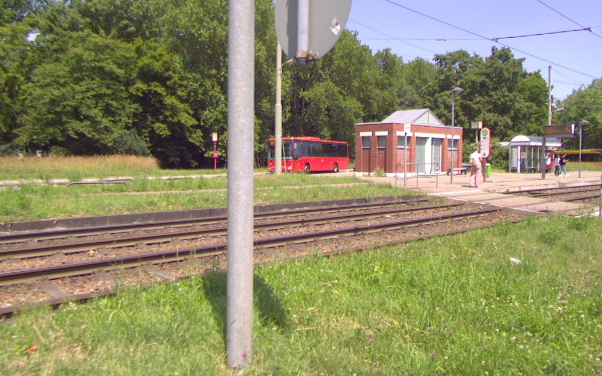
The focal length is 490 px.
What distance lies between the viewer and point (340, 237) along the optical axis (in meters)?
9.01

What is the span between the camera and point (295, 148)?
40.2 m

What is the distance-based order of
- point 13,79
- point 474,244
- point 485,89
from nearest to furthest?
point 474,244, point 13,79, point 485,89

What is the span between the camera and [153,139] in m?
46.5

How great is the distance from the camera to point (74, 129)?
136 ft

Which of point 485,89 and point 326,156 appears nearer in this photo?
point 326,156

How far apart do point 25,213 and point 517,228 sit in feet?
28.5

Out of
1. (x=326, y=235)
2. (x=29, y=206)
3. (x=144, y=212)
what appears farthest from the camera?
(x=144, y=212)

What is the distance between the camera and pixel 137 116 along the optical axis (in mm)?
47241

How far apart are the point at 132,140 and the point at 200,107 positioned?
9.42 meters

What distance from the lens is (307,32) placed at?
249 cm

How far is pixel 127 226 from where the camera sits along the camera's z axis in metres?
9.65

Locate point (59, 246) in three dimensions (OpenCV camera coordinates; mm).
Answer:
(-3672, 853, 7356)

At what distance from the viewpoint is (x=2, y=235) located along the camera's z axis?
8.13m

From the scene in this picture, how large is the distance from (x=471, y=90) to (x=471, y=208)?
173 ft

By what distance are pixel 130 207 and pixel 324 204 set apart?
521 centimetres

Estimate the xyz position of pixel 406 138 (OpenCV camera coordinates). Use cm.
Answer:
(679, -309, 3199)

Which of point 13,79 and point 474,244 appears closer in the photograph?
point 474,244

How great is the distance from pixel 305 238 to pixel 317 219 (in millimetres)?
2453

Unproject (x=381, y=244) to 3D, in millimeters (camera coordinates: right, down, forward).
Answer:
(1261, 844, 7814)

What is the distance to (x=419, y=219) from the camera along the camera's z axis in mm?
11233

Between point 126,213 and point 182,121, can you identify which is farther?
point 182,121

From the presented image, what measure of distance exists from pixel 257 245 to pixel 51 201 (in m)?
5.41
